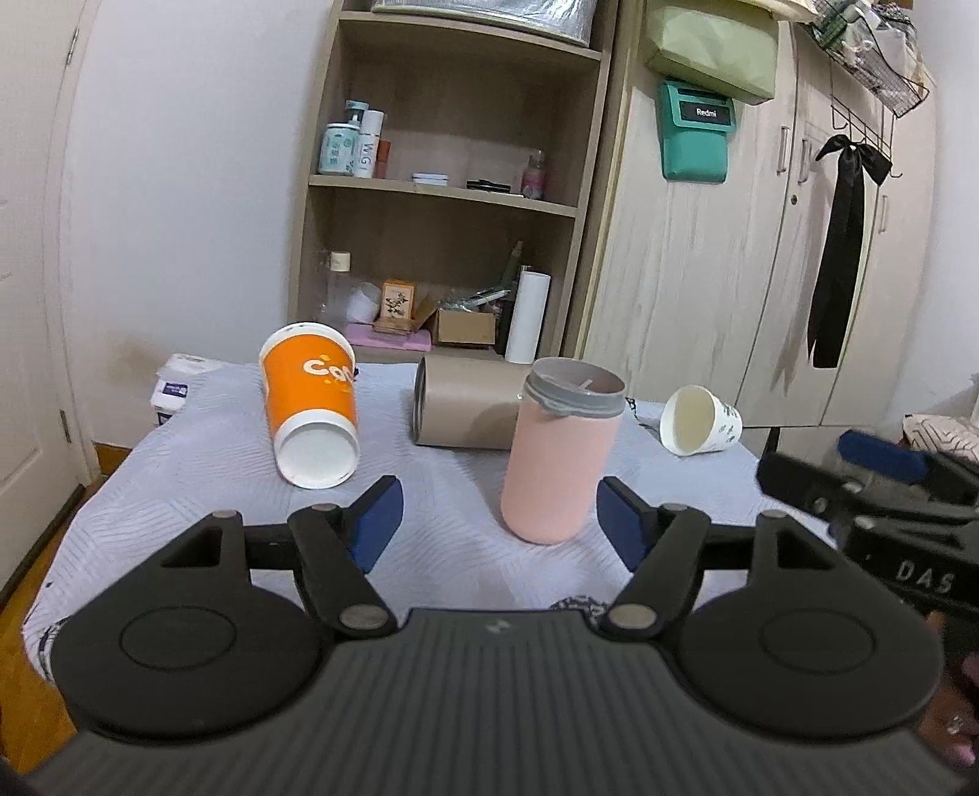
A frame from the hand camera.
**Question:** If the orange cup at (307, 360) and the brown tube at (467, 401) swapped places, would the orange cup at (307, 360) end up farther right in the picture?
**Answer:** yes

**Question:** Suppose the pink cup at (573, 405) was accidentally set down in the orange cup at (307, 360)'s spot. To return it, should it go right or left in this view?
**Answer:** right

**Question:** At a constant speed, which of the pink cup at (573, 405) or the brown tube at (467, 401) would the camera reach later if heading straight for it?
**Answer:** the brown tube

